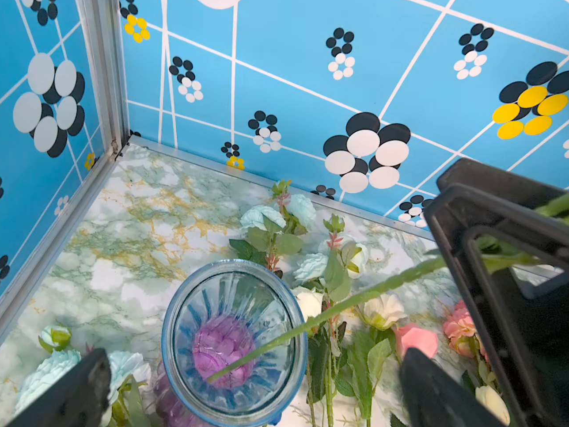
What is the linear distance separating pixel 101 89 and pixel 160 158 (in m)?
0.146

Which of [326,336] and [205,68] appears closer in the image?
[326,336]

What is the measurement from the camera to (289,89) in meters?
0.479

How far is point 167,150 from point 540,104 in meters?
0.614

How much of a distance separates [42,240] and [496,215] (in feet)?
1.801

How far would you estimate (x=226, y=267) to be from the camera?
8.96 inches

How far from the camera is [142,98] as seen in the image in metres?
0.503

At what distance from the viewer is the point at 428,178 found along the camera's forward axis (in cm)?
60.5

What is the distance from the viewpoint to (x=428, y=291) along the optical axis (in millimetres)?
588

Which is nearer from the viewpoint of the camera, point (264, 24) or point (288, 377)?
point (288, 377)

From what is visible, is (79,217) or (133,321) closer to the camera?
(133,321)

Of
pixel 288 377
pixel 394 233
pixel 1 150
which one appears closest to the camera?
pixel 288 377

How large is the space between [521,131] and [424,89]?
18.0 cm

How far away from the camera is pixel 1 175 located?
0.309m

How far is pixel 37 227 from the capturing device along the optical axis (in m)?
0.404

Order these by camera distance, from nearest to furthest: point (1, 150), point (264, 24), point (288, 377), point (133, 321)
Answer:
point (288, 377)
point (1, 150)
point (133, 321)
point (264, 24)

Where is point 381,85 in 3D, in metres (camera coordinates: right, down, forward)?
(0.146, -0.185, 0.467)

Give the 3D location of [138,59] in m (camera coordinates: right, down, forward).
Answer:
(-0.239, -0.238, 0.449)

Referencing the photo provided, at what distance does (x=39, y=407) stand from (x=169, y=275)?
38.6cm

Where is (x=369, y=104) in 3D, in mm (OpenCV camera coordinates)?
(136, -167, 494)

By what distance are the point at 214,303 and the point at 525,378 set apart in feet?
0.608

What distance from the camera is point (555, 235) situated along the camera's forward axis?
9.5 cm

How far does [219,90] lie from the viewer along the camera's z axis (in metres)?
0.485
